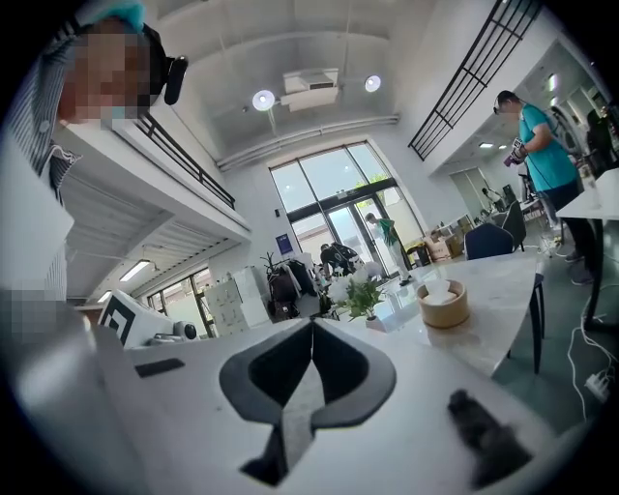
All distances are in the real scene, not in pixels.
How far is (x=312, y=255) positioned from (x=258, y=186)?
243.5cm

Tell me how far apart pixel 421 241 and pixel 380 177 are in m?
2.31

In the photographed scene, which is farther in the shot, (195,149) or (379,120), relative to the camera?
(379,120)

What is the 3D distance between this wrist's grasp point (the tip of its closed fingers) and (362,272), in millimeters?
309

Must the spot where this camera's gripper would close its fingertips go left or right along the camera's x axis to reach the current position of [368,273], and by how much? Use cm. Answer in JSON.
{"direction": "right", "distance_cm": 15.8}

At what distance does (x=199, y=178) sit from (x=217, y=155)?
5.466 ft

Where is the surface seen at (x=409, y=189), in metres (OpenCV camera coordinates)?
(2.822, -1.702, 3.663)

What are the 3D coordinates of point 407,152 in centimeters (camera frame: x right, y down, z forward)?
(318.9, -321.0, 391.2)

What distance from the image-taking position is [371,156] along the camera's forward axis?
4.31m

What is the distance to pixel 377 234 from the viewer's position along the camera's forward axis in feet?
12.39

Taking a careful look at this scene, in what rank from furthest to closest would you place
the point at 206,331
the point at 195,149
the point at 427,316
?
1. the point at 206,331
2. the point at 195,149
3. the point at 427,316

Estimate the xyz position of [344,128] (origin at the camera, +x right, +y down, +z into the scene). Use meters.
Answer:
(0.986, -3.757, 3.797)

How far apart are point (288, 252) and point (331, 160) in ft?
10.58

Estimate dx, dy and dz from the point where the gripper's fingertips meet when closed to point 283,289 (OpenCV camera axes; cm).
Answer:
(-53.3, 72.7, 245.1)

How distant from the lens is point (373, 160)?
4268 millimetres

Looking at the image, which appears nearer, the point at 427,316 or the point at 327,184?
the point at 427,316

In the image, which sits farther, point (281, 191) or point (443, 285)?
point (281, 191)

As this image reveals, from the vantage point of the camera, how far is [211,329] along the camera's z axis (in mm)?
3335

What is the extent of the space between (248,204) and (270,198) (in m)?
0.63

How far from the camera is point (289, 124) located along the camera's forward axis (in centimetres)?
391.9

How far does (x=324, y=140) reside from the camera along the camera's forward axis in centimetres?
395.0

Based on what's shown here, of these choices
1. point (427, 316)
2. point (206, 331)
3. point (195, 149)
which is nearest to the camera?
point (427, 316)

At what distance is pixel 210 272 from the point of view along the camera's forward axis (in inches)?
129.96

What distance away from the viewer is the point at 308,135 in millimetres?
3707

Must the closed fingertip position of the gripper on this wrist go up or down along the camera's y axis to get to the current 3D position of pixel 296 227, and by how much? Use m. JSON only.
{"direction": "up", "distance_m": 0.560}

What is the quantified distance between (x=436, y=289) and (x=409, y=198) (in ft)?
14.33

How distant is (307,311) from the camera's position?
2989mm
